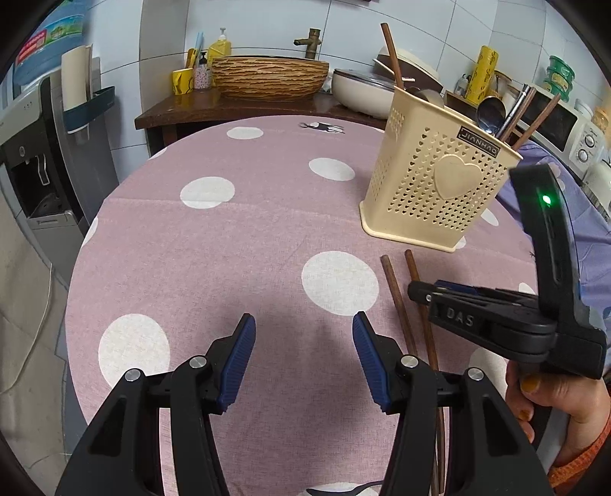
Checking: how far is the spot at (221, 279) from my camera right now, in m? Round it. Leave out the unit.

0.19

Distance, the spot at (221, 279) to the spot at (332, 309), in m? Round it. Leave out the unit.

0.10

how far away is the spot at (284, 432) from the camera in this shot
I need it in m. Round it. Leave out the unit.

0.12

How far is the spot at (175, 341) to the spot at (284, 432), in m? Round it. Leave out the unit.

0.10

Between the spot at (226, 145) and the spot at (214, 224), what's the distance, in m? Round it. Leave out the unit.

0.20

Find the distance between the spot at (199, 388) and the camera. I need it in m. Round it. Leave out the unit.

0.06

How much distance separates the camera from the spot at (175, 341), in m? Round it. Leave out the unit.

0.15

